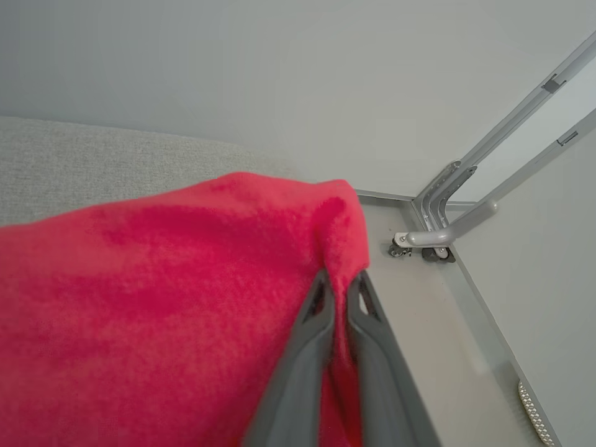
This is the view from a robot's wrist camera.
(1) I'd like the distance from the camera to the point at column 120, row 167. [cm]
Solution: 24.0 cm
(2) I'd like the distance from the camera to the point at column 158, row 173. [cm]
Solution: 24.7 cm
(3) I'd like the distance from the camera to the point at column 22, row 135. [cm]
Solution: 23.2 cm
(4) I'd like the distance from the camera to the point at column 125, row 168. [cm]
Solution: 24.1 cm
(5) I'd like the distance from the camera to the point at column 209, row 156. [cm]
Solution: 28.1 cm
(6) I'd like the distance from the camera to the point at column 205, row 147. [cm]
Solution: 28.6 cm
